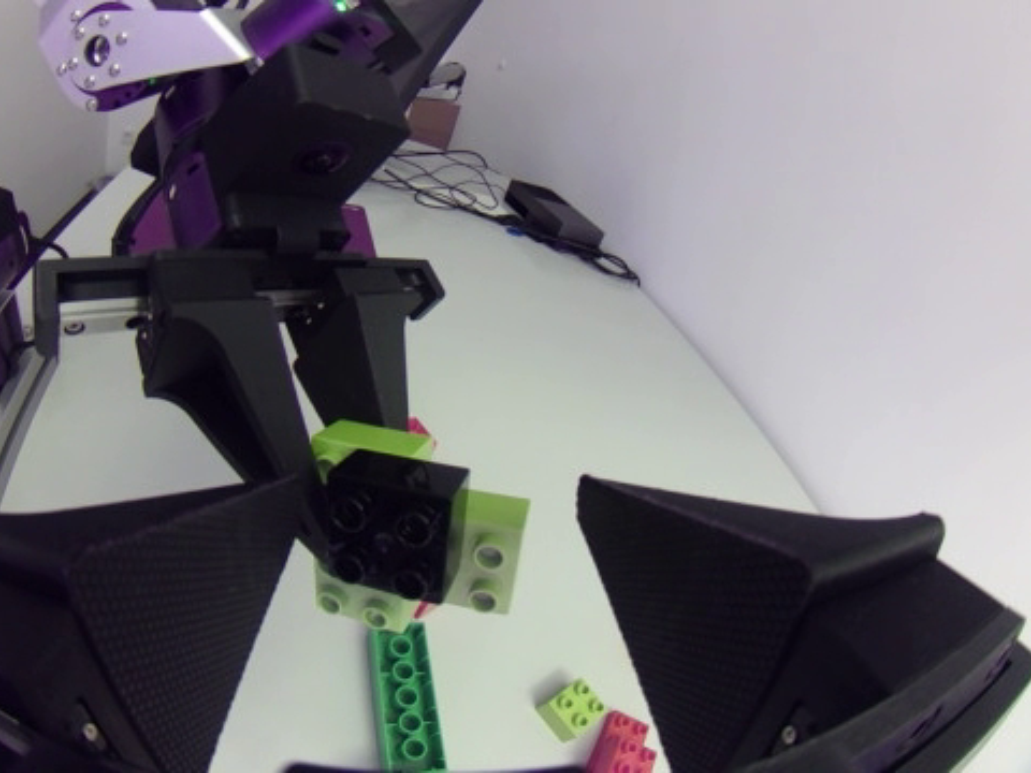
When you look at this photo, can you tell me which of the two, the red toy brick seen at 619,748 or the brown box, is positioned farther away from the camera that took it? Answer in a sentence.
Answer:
Checking the red toy brick seen at 619,748 against the brown box, the farther from the camera turns out to be the brown box.
